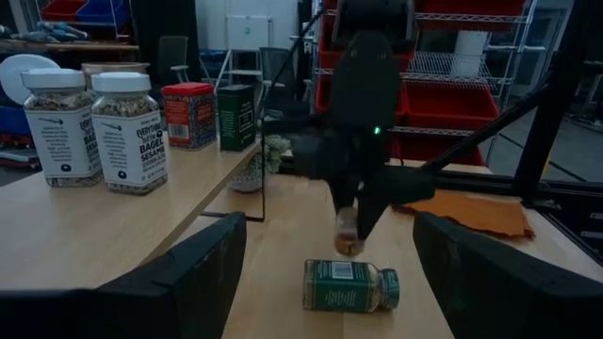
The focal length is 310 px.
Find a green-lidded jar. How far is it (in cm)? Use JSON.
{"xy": [349, 286], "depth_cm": 33.3}
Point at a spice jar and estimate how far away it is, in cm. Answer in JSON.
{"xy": [126, 118], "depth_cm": 25.7}
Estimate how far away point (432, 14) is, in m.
1.817
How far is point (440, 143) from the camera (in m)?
2.031
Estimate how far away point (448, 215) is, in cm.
55.2
